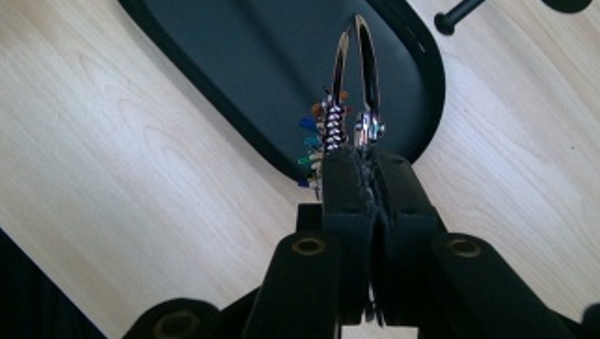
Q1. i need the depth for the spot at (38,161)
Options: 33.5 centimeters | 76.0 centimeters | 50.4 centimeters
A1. 33.5 centimeters

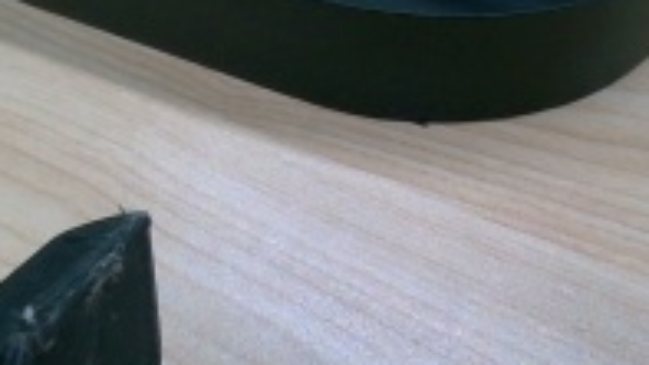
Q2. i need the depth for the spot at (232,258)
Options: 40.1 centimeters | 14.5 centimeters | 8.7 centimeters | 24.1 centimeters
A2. 14.5 centimeters

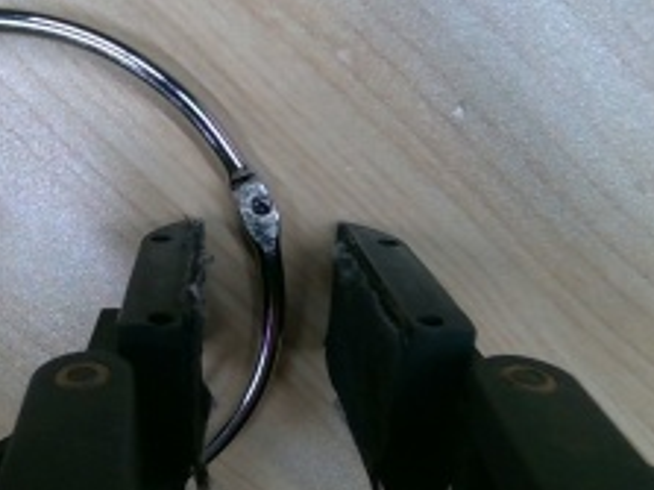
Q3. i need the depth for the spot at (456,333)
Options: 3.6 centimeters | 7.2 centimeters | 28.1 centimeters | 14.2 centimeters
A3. 7.2 centimeters

